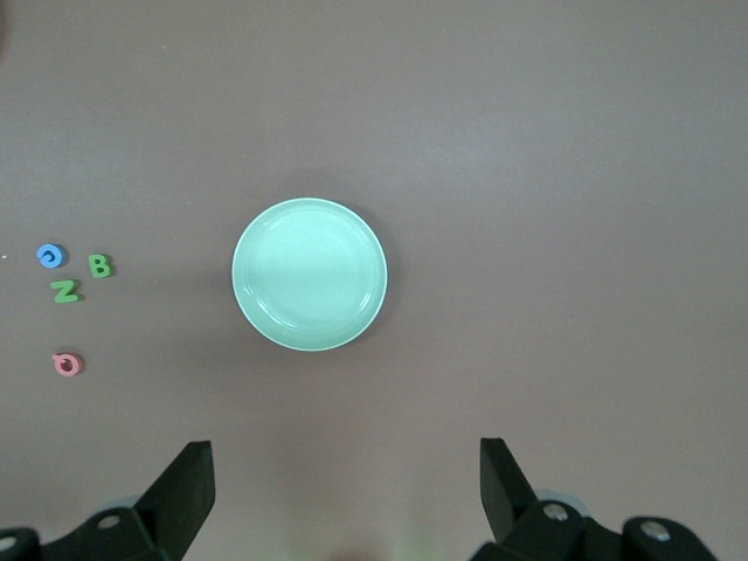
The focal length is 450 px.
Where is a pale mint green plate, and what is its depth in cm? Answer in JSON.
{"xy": [310, 265], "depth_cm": 59.6}
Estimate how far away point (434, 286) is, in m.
0.603
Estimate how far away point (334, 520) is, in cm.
66.5
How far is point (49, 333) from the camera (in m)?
0.622
